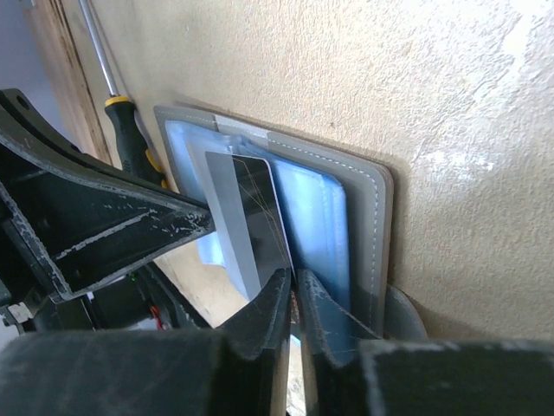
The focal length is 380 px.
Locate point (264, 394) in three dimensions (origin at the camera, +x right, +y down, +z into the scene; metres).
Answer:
(-0.002, 0.029, 0.058)

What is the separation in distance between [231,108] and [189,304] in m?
0.286

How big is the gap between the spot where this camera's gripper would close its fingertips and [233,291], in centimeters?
12.1

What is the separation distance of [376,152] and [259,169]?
0.052 m

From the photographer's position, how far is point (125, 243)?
20.4 cm

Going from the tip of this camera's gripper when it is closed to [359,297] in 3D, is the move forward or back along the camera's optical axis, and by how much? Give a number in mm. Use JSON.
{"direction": "back", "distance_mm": 22}

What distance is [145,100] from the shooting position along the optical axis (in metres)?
0.265

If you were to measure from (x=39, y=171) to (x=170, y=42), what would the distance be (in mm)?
90

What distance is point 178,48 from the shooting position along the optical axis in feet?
0.635

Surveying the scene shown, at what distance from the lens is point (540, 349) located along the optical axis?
3.1 cm

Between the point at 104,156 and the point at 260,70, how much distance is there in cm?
36.3

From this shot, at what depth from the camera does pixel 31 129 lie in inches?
7.54

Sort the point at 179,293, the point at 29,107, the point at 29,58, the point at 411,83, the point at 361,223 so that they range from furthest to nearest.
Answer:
the point at 29,58 → the point at 179,293 → the point at 29,107 → the point at 361,223 → the point at 411,83

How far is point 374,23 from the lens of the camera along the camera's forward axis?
0.306ft

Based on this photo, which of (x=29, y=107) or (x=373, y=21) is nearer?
(x=373, y=21)

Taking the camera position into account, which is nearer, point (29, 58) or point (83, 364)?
point (83, 364)

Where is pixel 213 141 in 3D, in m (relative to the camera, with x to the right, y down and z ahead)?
(-0.027, -0.029, 0.167)

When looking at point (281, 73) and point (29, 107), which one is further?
point (29, 107)

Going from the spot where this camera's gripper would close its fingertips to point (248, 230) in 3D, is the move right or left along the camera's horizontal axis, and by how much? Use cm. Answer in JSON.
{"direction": "left", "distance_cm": 2.0}

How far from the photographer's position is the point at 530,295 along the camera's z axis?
0.271 ft

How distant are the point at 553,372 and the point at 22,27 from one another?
0.703 metres

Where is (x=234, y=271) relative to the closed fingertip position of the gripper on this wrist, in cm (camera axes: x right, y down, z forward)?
(-3.0, 0.6, 5.5)

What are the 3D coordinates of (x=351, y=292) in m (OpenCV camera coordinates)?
(0.026, 0.029, 0.128)

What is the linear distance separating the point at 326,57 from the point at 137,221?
137 mm

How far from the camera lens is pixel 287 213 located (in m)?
0.140

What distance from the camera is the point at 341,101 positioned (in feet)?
0.368

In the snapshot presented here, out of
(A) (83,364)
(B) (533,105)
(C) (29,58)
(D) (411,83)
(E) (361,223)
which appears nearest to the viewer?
(A) (83,364)
